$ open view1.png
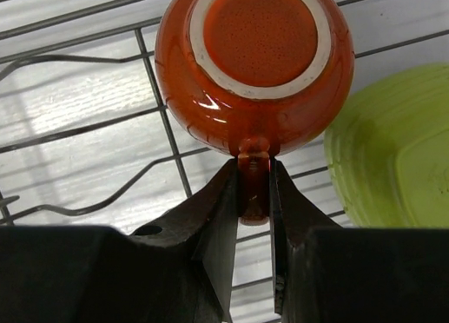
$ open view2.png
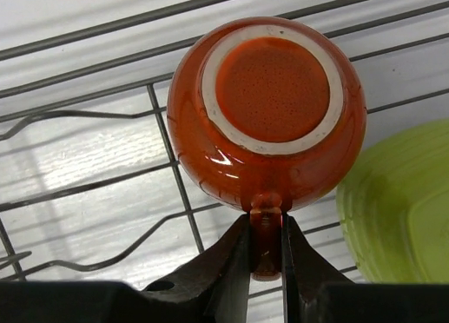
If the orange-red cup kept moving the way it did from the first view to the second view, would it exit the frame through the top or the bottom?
The bottom.
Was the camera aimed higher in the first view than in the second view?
No.
